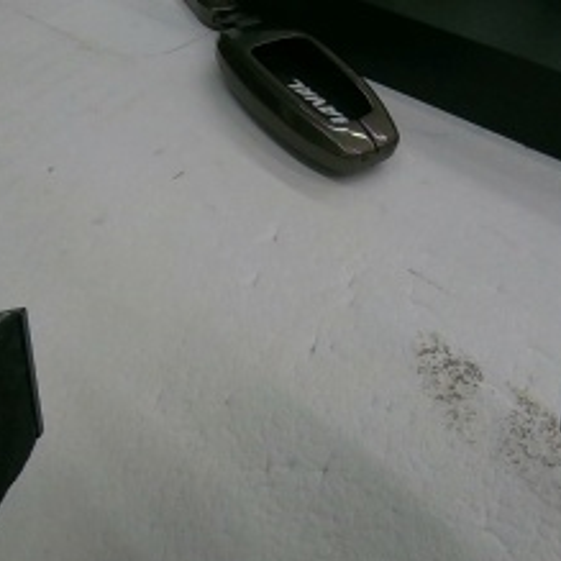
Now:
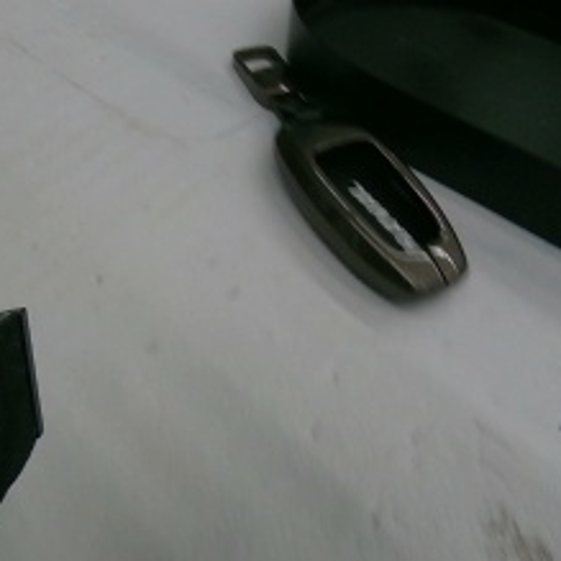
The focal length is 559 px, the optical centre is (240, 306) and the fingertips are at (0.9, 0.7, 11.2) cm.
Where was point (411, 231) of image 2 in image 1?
[345, 112]
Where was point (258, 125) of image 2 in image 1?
[202, 42]
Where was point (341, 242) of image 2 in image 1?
[281, 125]
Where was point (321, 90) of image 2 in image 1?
[261, 7]
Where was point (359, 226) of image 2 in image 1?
[297, 108]
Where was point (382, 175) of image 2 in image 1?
[319, 69]
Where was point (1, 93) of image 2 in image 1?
out of view
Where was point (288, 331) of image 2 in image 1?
[231, 204]
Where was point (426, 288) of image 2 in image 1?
[361, 156]
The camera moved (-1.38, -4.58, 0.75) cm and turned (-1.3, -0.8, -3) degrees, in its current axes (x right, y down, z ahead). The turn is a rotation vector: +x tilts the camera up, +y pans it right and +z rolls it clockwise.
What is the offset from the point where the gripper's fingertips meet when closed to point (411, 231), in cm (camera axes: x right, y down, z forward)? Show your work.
Same point in image 1: (345, 112)
Lens distortion: small
Corrected for the turn = (345, 112) rotated by (1.3, 0.8, 3) degrees = (364, 103)
Disparity in y = 103 − 231 = -128 px
Pixels from centre = 103 − 306 = -203 px
Depth = (focal length × move down − pixels from centre × move ahead) / disparity = (559 × (-4.58) − (-203) × 0.75) / (-128) = (-2560.22 − (-152.25)) / (-128) = -2407.97 / (-128) = 18.8 cm
Right of the camera = (x − centre x) × depth / focal length = (411 − 240) × 18.8 / 559 = 5.8 cm
Down from the camera = (y − centre y) × depth / focal length = (231 − 306) × 18.8 / 559 = -2.5 cm
From the fingertips = (right, down, depth) − fingertips = (5.8, -2.5, 18.8) − (0.9, 0.7, 11.2) = (4.9, -3.2, 7.6) cm
Between the fingers? no
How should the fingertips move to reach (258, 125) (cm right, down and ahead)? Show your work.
Same point in image 1: (202, 42)
Lens distortion: small
Corrected for the turn = (202, 42) rotated by (1.3, 0.8, 3) degrees = (224, 25)
Disparity in y = 25 − 125 = -100 px
Pixels from centre = 25 − 306 = -281 px
Depth = (focal length × move down − pixels from centre × move ahead) / disparity = (559 × (-4.58) − (-281) × 0.75) / (-100) = (-2560.22 − (-210.75)) / (-100) = -2349.47 / (-100) = 23.5 cm
Right of the camera = (x − centre x) × depth / focal length = (258 − 240) × 23.5 / 559 = 0.8 cm
Down from the camera = (y − centre y) × depth / focal length = (125 − 306) × 23.5 / 559 = -7.6 cm
From the fingertips = (right, down, depth) − fingertips = (0.8, -7.6, 23.5) − (0.9, 0.7, 11.2) = (-0.1, -8.3, 12.3) cm
Between the fingers? no
